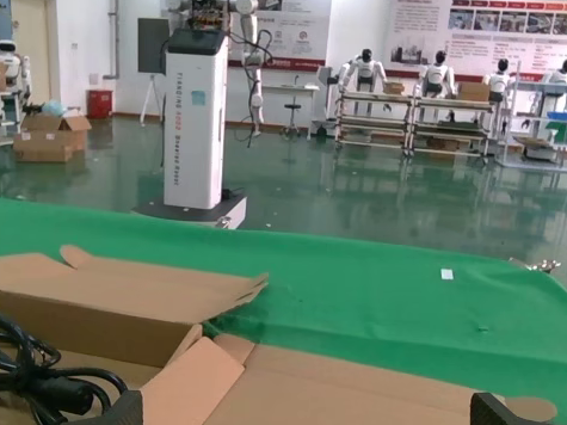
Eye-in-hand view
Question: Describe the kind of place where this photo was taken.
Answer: It was taken in a large indoor robotics workshop or lab with a shiny green floor and posters on the walls.

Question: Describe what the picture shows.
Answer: An open cardboard box with a black cable sits in front of a green cloth-covered surface, with a tall white robot, several humanoid robots and shelves in the room behind.

Question: What's the distance from my viewpoint to pixel (x=273, y=177)? Use metres. No need to be exact. Answer in JSON.
Answer: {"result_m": 4.6}

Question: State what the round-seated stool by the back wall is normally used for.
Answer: It is normally used for sitting on.

Question: the lid at pixel (x=365, y=399) vs pixel (x=462, y=275), which is further away
Answer in JSON.
Answer: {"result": "pixel (x=462, y=275)"}

